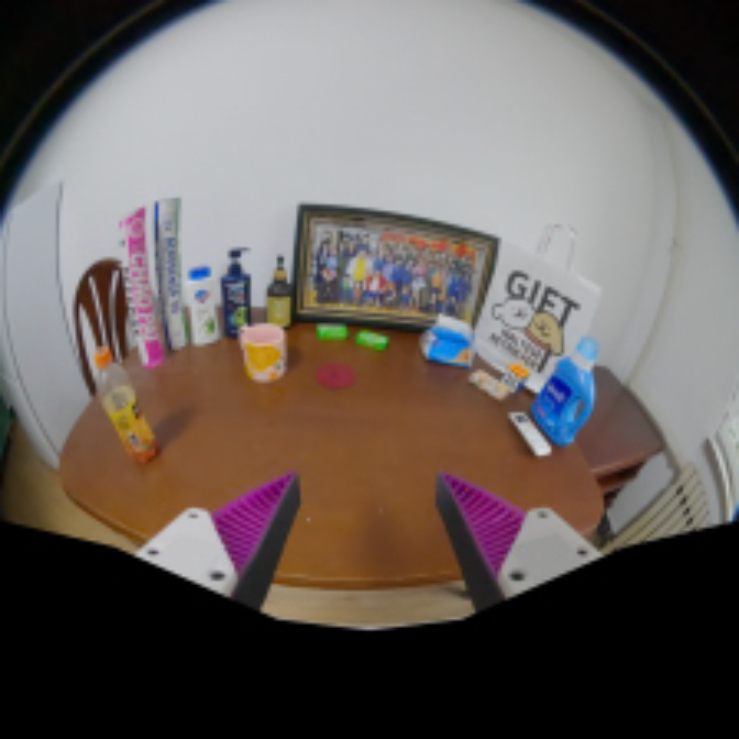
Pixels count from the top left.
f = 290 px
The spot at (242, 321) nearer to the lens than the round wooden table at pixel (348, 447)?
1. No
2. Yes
1
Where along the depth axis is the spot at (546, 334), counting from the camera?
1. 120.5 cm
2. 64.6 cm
2
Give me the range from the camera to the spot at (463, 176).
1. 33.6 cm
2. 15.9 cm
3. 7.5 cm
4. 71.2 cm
4
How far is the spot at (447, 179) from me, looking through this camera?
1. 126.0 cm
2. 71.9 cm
2
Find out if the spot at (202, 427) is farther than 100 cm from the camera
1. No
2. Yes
1
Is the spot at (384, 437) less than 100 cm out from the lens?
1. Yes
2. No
1
